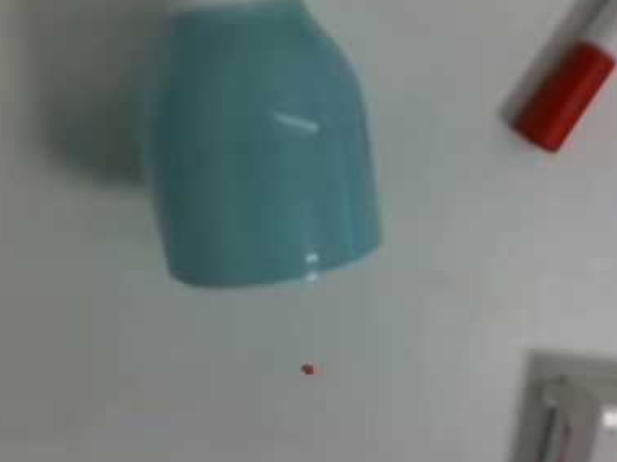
The camera depth at pixel [552, 222] is thirty-three centimetres.
The camera depth at pixel [453, 182] is thirty-two centimetres.
Pixel [588, 359] is at a depth of thirty-four centimetres.
From the lens, pixel [573, 454] is about thirty-three centimetres away.
From pixel [453, 182] to pixel [535, 57] it is five centimetres.
